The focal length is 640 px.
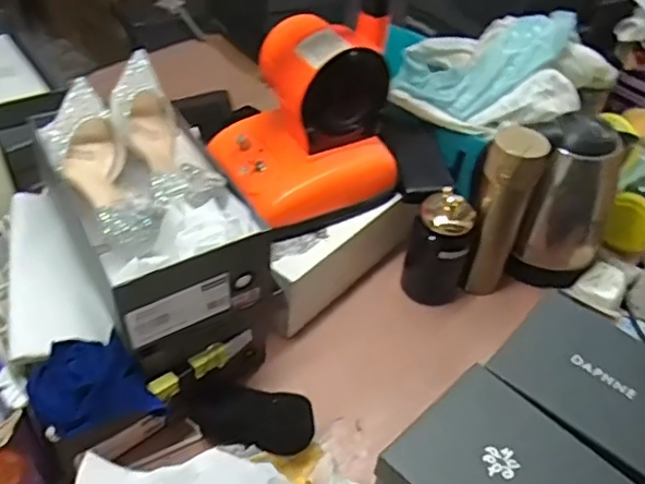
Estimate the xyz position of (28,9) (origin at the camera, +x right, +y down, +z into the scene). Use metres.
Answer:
(-1.179, -0.934, 2.565)

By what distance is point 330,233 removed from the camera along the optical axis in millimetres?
788

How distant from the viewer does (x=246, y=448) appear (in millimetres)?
674

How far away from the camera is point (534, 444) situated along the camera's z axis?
618 millimetres

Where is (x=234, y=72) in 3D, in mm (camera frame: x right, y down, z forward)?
(-171, -330, 1242)

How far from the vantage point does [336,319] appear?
0.84 m

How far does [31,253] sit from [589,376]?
0.63 m

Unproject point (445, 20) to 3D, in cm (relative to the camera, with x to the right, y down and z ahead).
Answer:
(22.8, -41.2, 118.6)

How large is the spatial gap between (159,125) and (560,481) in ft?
1.87

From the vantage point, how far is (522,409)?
65.0 cm

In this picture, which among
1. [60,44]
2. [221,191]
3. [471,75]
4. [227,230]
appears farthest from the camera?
[60,44]

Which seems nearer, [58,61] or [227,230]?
[227,230]

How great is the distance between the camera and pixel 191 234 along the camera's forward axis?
0.58 m

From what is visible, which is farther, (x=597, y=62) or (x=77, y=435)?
(x=597, y=62)

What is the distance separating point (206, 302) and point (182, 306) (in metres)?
0.03

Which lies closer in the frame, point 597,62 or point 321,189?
point 321,189

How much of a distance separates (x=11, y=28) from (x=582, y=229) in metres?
0.98

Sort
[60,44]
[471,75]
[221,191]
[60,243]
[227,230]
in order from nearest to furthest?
1. [227,230]
2. [221,191]
3. [60,243]
4. [471,75]
5. [60,44]

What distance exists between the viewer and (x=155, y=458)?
0.69m

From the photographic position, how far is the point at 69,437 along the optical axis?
1.979 feet

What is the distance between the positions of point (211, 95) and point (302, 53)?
0.44 meters

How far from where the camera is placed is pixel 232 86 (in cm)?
120.6

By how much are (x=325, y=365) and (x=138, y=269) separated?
31.4 centimetres
